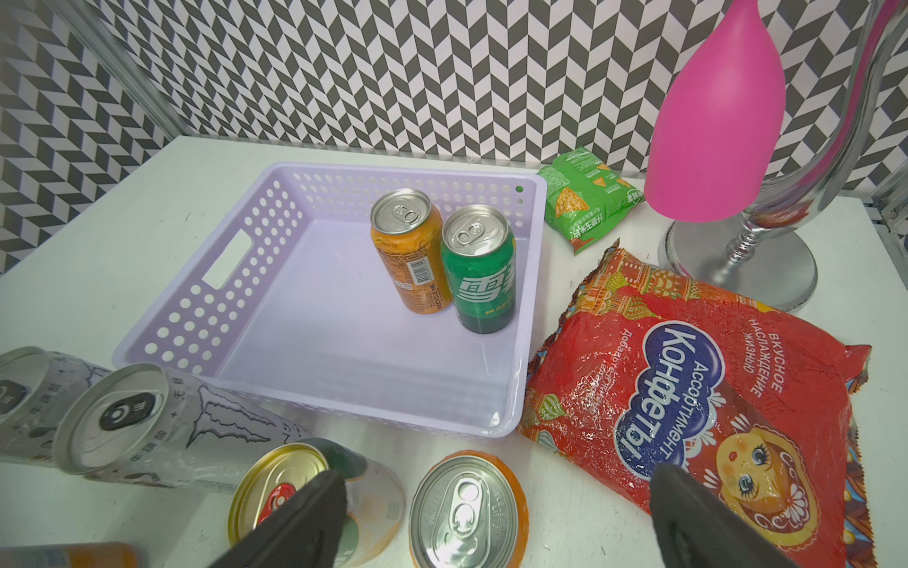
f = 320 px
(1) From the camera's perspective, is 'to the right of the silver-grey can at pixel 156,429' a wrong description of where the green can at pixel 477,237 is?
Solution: no
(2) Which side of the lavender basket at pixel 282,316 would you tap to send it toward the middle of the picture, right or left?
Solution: left
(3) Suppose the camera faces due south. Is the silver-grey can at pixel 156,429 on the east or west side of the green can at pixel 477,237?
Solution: east
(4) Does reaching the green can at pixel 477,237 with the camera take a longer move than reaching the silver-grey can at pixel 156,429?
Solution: yes
